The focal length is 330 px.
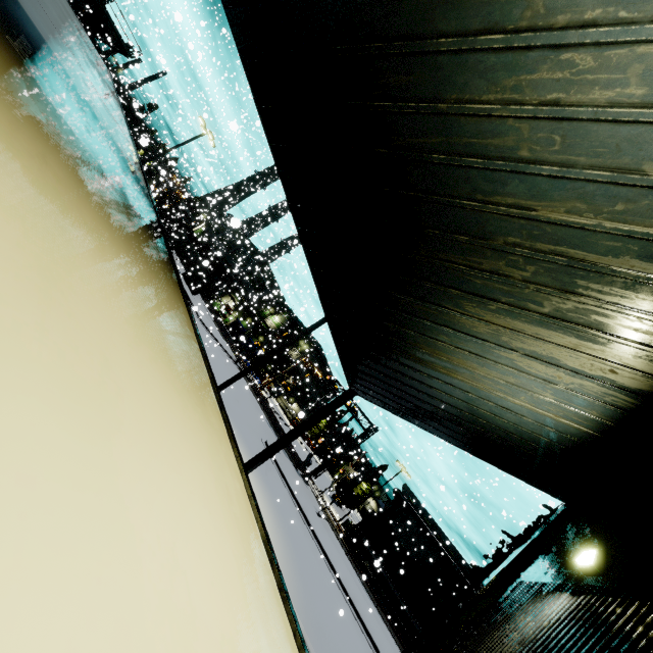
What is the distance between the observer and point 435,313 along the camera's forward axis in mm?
5426

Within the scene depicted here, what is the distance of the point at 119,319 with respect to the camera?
1.43m

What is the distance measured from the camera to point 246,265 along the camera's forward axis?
70188 millimetres

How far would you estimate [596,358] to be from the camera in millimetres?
4262

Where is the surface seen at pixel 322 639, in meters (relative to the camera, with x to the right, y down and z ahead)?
(-0.13, 11.25, 11.74)

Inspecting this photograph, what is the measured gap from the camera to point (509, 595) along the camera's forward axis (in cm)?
601

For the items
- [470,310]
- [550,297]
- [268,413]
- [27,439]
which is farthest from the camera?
[268,413]

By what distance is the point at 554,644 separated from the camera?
3.32 m

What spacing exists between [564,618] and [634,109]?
4.99m

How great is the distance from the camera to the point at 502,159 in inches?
123

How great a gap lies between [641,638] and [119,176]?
5762mm

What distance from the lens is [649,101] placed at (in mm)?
2322

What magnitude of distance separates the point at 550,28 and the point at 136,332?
11.1 feet

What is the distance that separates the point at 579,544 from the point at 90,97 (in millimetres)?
9619

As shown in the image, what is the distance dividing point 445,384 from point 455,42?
5798 mm

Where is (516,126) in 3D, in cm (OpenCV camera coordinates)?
(167, -176, 287)

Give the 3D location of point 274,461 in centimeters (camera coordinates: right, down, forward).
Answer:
(-383, 1004, 2425)

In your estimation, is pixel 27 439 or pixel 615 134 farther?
pixel 615 134

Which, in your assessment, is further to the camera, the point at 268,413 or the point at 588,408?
the point at 268,413

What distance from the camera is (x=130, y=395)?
118cm

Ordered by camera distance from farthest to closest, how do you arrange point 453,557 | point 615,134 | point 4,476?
point 453,557
point 615,134
point 4,476

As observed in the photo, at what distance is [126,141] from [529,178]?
5.46 meters

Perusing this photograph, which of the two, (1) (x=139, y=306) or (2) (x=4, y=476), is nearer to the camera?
(2) (x=4, y=476)
